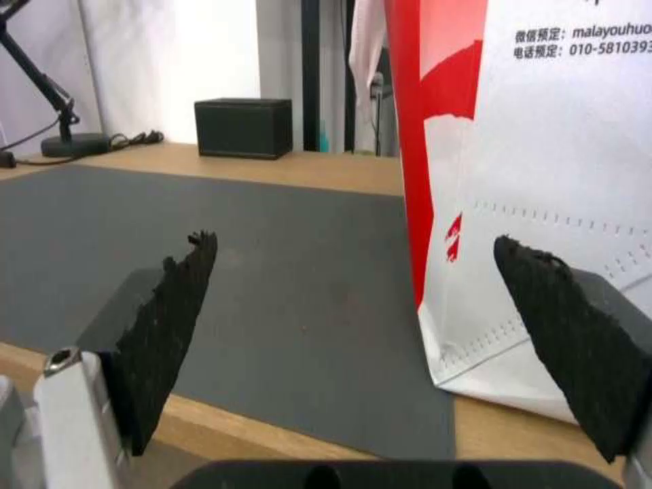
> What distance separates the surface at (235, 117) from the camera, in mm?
About 751 mm from the camera.
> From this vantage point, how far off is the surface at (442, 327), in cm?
I'd say 22.0 cm.
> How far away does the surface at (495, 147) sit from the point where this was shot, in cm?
18.3 cm from the camera.
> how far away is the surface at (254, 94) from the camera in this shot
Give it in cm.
Looks like 85.5 cm.
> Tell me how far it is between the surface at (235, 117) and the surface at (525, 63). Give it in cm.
Around 67.6 cm, point to point.
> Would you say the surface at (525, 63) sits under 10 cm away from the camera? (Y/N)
N
